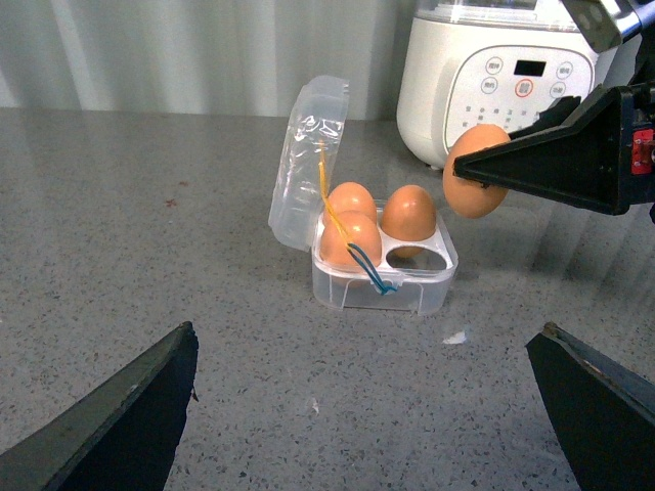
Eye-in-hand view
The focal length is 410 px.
Q1. Which would be closer to the fingertips, the box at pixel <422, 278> or the egg at pixel <410, 212>?
A1. box

